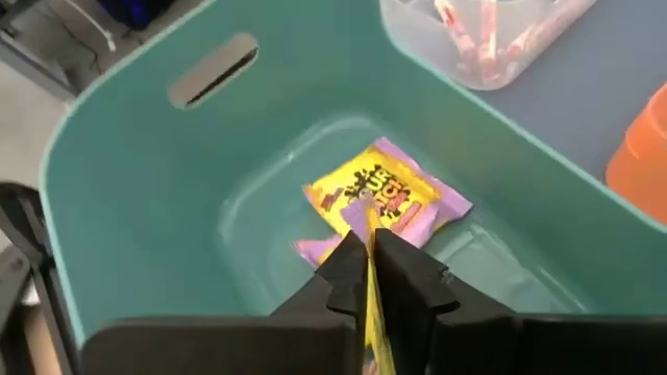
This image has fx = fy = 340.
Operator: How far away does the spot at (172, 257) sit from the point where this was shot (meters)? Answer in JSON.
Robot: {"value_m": 0.19}
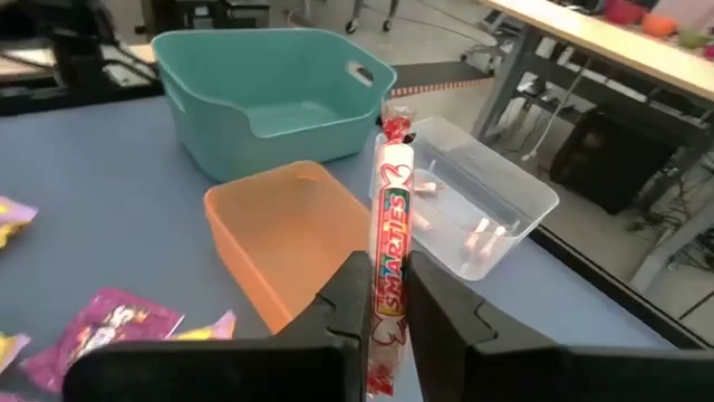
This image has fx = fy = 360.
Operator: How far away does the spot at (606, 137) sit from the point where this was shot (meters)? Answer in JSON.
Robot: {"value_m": 2.14}
